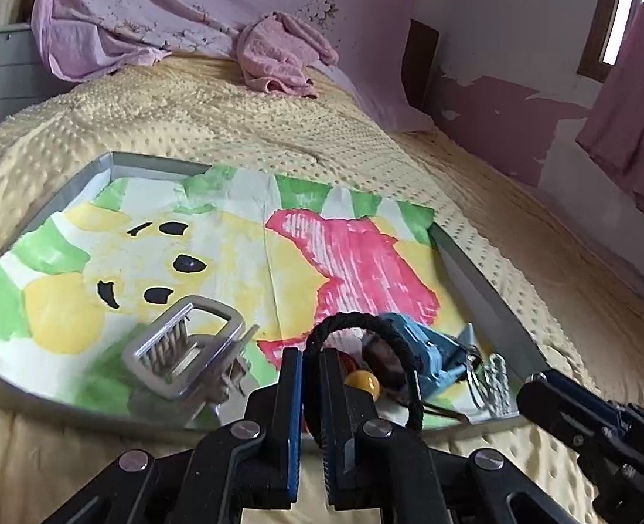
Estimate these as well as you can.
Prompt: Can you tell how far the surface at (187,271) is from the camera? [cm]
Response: 23.1

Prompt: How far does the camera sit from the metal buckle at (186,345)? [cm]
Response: 15.5

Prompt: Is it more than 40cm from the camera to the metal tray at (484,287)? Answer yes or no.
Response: no

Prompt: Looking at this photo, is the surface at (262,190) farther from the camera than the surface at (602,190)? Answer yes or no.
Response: no

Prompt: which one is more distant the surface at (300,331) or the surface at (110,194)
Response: surface at (110,194)

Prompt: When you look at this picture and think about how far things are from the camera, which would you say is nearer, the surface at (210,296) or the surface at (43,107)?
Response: surface at (210,296)

